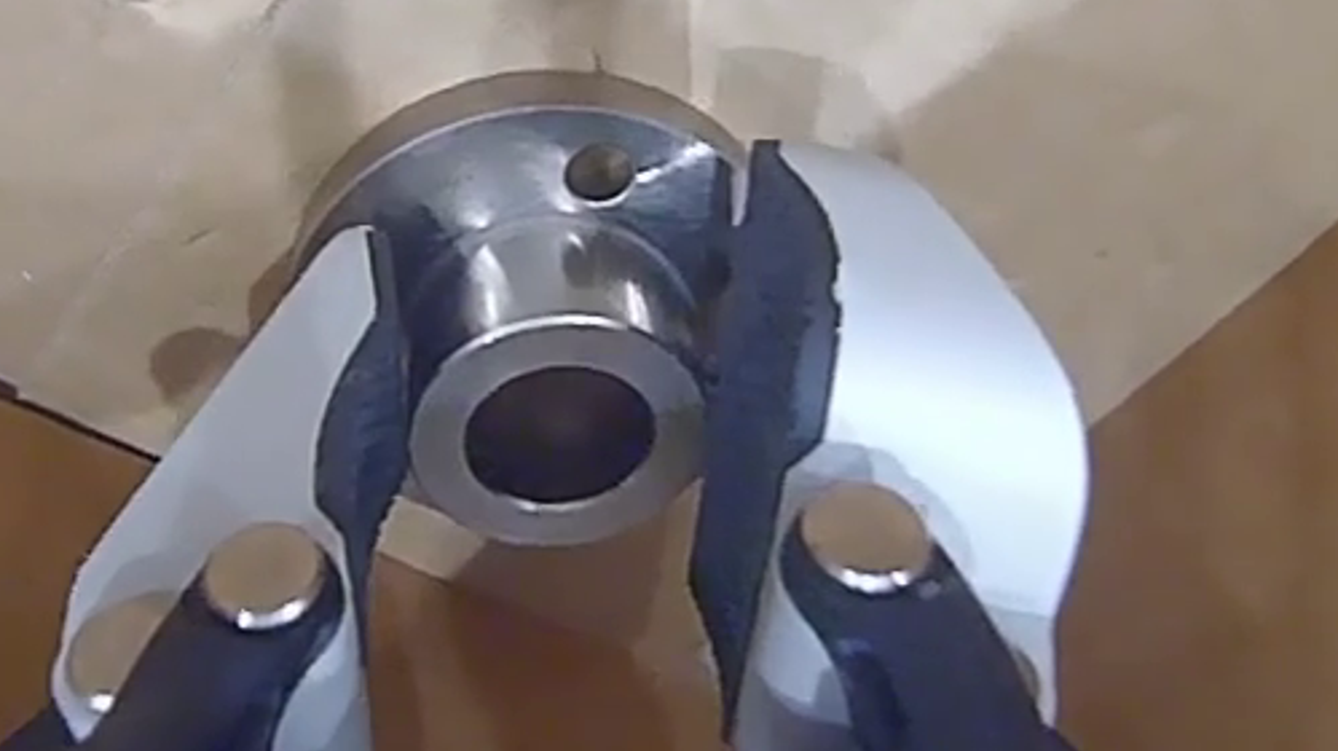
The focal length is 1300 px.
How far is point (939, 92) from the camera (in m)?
0.13
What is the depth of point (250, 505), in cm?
9.7
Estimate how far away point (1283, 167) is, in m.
0.14
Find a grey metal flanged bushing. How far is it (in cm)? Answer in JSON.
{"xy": [551, 218], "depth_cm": 12.6}
